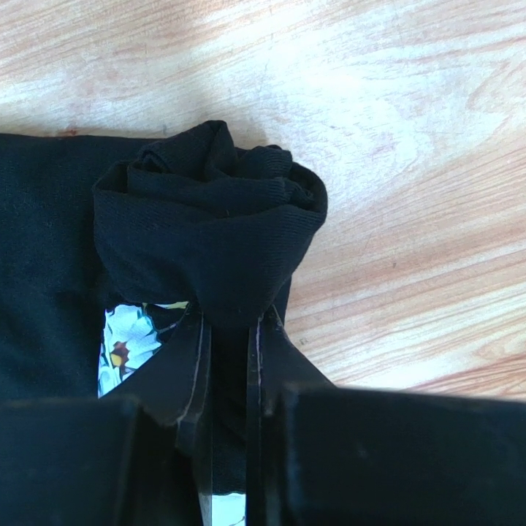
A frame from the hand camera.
Q1. How far away along the pointing direction is the loose roll near <212, 214> from the gripper fingertips? Reply in plain English.
A1. About 0.5 inches, forward only.

